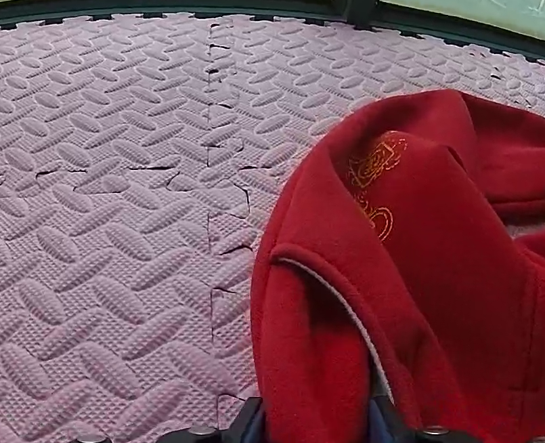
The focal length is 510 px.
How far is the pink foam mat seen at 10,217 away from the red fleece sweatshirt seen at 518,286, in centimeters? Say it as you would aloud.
twenty-six centimetres
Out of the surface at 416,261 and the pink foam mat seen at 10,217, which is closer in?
the surface at 416,261
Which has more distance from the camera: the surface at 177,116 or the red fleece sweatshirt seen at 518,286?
the surface at 177,116
